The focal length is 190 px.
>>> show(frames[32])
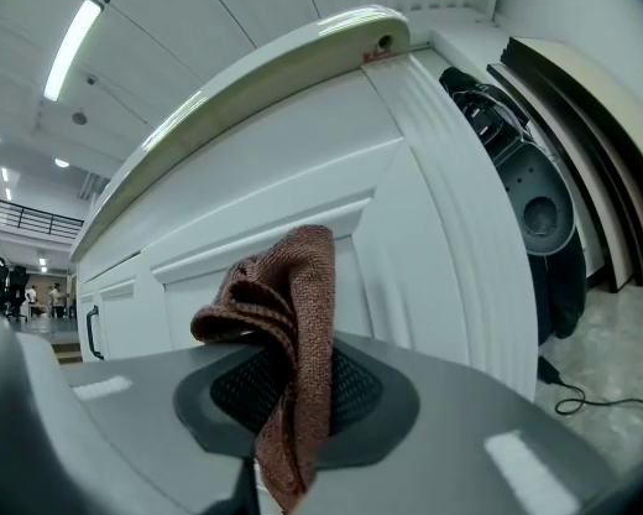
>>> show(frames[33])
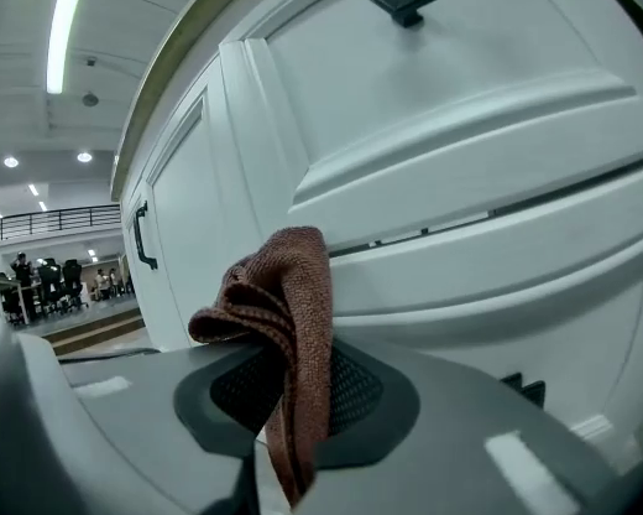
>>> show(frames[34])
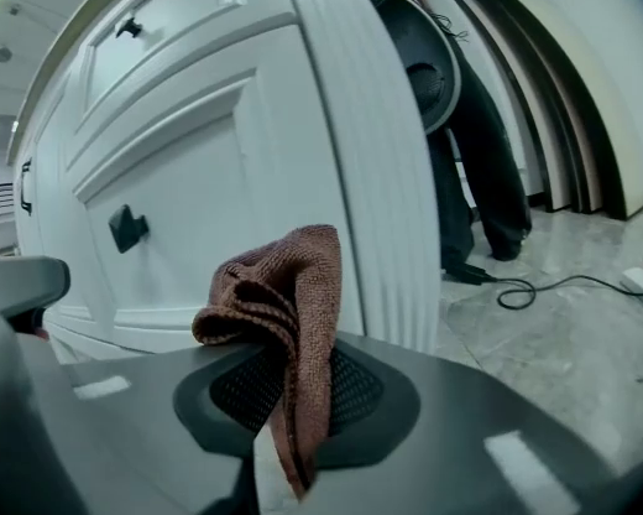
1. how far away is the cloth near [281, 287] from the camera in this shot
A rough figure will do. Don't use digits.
eighty-eight millimetres
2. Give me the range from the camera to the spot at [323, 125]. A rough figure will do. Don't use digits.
eighty-two millimetres
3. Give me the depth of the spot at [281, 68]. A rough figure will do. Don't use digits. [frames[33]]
eighty-eight millimetres
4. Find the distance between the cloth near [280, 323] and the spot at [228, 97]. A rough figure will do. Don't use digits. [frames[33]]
one hundred seventy-four millimetres
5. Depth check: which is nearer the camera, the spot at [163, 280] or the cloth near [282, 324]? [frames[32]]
the cloth near [282, 324]
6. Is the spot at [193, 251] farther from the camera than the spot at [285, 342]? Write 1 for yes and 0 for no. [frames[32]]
1
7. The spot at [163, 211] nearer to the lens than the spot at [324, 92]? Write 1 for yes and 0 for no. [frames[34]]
0
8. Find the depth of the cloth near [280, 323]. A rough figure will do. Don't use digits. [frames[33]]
eighty-two millimetres
